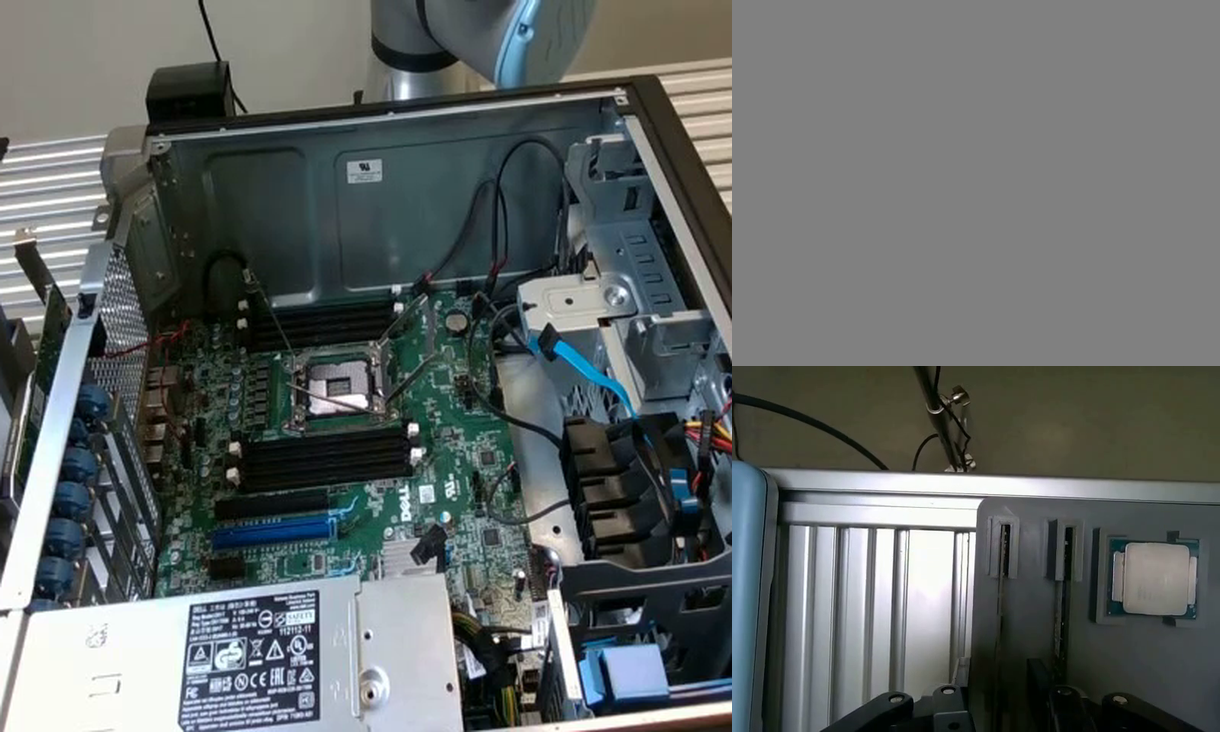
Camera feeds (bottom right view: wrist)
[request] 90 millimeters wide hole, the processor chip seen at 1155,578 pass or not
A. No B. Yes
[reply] B.
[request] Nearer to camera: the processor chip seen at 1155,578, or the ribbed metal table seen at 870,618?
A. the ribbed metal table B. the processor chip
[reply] B.
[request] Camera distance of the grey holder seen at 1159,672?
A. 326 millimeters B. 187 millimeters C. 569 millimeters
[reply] B.
